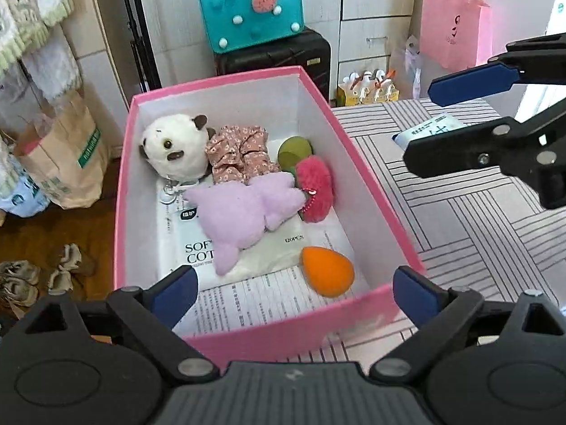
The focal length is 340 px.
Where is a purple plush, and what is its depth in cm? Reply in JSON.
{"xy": [236, 213], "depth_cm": 30.2}
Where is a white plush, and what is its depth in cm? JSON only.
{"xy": [173, 142], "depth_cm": 33.3}
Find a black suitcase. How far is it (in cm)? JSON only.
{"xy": [306, 50], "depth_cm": 96.7}
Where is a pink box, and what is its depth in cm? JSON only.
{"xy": [279, 99], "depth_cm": 40.5}
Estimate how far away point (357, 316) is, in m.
0.219
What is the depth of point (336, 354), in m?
0.268
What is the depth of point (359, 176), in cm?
27.9
